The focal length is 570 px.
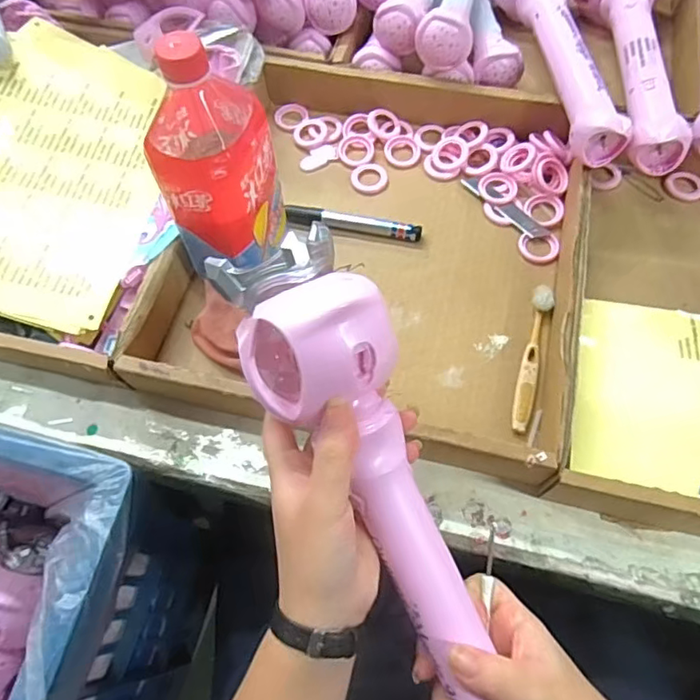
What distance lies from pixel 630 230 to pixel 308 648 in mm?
472

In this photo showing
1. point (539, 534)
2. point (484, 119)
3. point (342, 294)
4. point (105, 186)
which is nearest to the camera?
point (342, 294)

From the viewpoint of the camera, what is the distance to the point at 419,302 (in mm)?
519

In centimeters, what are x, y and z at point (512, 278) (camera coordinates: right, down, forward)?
(15.1, -6.6, 52.7)

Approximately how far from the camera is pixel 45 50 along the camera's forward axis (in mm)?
588

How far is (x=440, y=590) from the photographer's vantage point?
0.320 m

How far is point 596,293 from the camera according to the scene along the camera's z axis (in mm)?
532

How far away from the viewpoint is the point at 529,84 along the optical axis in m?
0.626

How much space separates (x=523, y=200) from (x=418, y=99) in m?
0.157

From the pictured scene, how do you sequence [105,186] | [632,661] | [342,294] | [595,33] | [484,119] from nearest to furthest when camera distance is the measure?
[342,294]
[632,661]
[105,186]
[484,119]
[595,33]

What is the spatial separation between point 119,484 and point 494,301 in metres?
0.351

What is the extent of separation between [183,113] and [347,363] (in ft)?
0.926

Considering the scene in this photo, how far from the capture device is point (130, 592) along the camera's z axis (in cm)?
54.5

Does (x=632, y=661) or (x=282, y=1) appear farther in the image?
(x=282, y=1)

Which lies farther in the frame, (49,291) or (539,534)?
(49,291)

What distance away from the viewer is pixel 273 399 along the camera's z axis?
1.009ft

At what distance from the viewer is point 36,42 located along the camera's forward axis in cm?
59.0

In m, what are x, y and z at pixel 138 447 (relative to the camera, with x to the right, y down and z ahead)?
(-0.174, 0.081, 0.466)

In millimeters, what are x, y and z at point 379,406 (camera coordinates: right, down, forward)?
(17, 32, 319)

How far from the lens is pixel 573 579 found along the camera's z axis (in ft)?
1.386

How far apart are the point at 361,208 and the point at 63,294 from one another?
0.286m

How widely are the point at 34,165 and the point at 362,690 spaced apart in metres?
0.546

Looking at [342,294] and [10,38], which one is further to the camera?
[10,38]
